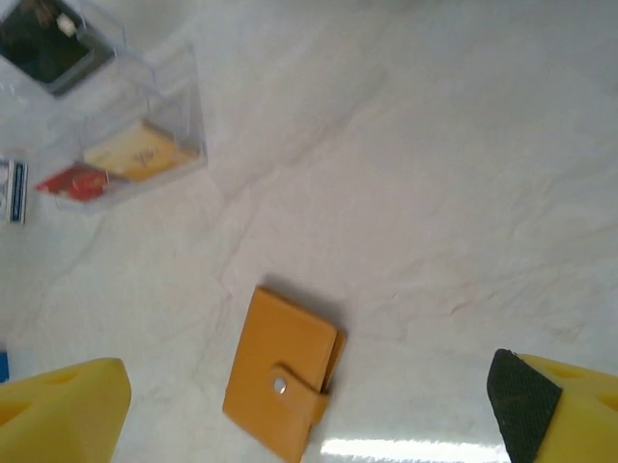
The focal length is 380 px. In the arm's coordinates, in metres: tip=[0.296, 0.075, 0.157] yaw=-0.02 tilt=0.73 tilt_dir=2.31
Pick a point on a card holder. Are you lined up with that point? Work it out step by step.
Card holder: at (282, 385)
Going straight down, the gripper lands at: (443, 302)
Gap right in the picture ≈ -0.100 m
Gap up in the picture ≈ -0.059 m
Picture right, in the arm's axes = (cos(yaw), sin(yaw)) = (cos(-0.02), sin(-0.02)) = (1.000, -0.020)
Picture up, in the arm's axes = (-sin(yaw), cos(yaw)) = (0.020, 1.000)
Move = gap right × picture right + gap up × picture up = -0.100 × (1.000, -0.020) + (-0.059) × (0.020, 1.000) = (-0.101, -0.057) m
Goal = tip + move = (0.296, 0.075) + (-0.101, -0.057) = (0.195, 0.018) m
Length of the move = √((-0.101)² + (-0.057)²) = 0.116 m
Lined up (within 0.02 m)? 0.116 ≥ 0.02, so no
